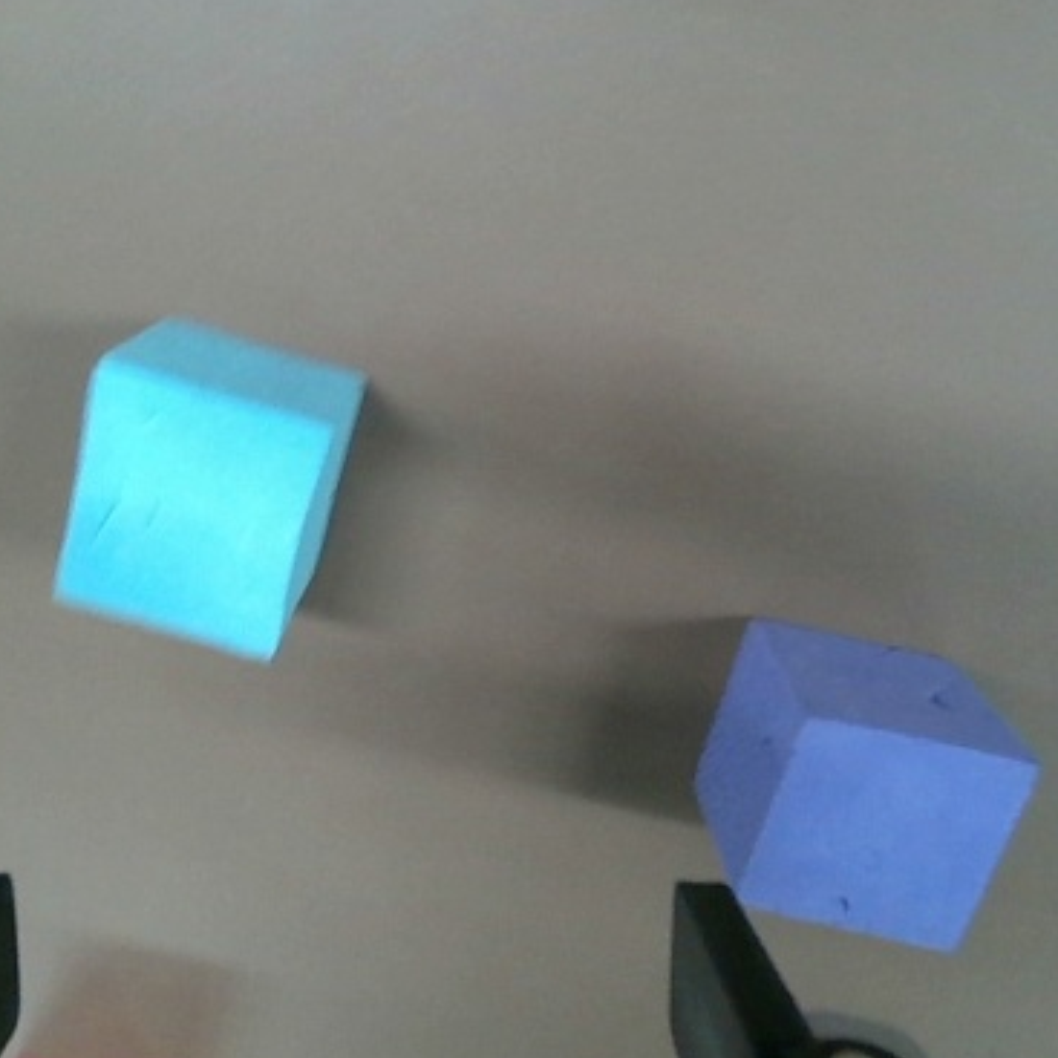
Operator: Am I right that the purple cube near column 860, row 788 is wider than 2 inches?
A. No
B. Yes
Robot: B
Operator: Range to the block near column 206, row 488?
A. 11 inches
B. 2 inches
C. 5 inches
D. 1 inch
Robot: A
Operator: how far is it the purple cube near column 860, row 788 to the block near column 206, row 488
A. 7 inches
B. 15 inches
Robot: A
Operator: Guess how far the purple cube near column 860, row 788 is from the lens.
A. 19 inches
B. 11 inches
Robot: B
